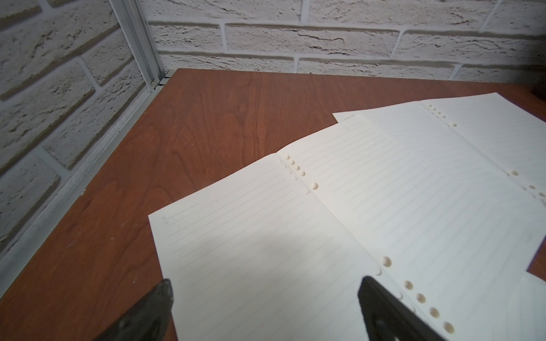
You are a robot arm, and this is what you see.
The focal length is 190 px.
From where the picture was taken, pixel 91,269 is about 15.6 cm away.
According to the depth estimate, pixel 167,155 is 23.6 cm from the camera.
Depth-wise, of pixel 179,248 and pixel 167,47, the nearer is pixel 179,248.
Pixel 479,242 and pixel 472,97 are 27.9 cm apart.
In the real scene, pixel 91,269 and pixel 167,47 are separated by 37.9 cm, point to point.
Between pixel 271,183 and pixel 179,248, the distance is 10.3 cm.
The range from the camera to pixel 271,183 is 20.6 cm.
